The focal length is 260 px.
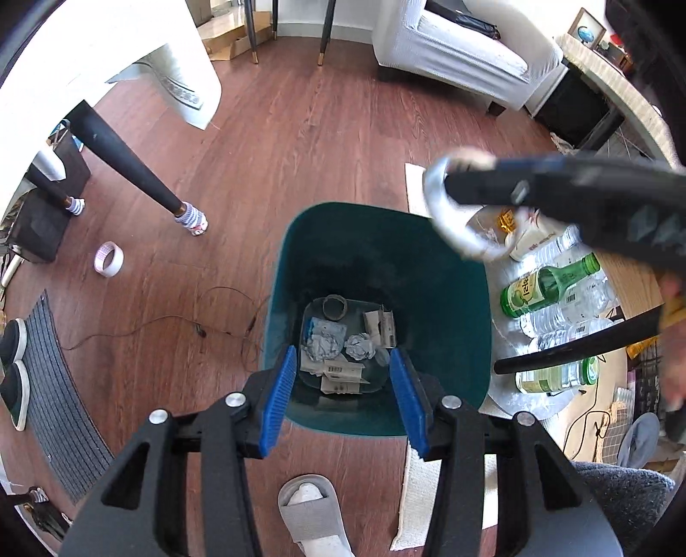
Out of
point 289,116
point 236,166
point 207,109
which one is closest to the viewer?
point 207,109

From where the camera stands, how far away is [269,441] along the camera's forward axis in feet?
0.234

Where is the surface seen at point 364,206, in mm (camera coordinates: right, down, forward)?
(24, -81, 266)

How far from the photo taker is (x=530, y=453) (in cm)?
4.8

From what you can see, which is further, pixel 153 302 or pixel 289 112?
pixel 289 112

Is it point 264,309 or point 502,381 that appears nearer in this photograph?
point 502,381

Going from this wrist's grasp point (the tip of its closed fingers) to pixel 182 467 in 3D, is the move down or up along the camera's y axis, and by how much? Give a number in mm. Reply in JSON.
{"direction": "down", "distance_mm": 23}

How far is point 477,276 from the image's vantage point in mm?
274

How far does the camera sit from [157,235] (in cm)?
52.1

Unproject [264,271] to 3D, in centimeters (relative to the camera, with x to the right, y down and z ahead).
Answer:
(-15.8, -2.6, 52.8)

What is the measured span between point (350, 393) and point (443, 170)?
433 mm

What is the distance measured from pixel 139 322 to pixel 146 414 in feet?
0.666

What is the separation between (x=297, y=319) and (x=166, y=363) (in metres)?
0.297

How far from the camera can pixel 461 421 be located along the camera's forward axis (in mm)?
67

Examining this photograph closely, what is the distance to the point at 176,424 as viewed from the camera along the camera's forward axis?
66 mm

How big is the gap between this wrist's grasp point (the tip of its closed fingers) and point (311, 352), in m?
0.339

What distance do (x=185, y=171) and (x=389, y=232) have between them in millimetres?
618

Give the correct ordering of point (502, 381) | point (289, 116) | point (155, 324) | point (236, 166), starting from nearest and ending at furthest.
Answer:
point (502, 381) → point (155, 324) → point (236, 166) → point (289, 116)

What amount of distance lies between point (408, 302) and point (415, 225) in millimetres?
205

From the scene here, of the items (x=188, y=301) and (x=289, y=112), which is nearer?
(x=188, y=301)

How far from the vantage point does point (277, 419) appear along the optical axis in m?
0.083

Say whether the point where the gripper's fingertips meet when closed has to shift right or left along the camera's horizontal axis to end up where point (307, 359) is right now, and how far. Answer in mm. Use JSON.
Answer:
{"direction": "left", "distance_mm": 60}

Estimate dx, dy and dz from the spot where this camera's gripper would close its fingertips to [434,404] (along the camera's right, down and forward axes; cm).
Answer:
(3.2, 0.6, -5.2)

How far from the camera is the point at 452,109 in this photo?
85.1 centimetres

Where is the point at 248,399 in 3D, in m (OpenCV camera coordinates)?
(-0.031, 0.038, 0.078)

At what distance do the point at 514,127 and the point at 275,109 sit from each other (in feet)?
3.656

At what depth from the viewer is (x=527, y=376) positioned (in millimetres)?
348
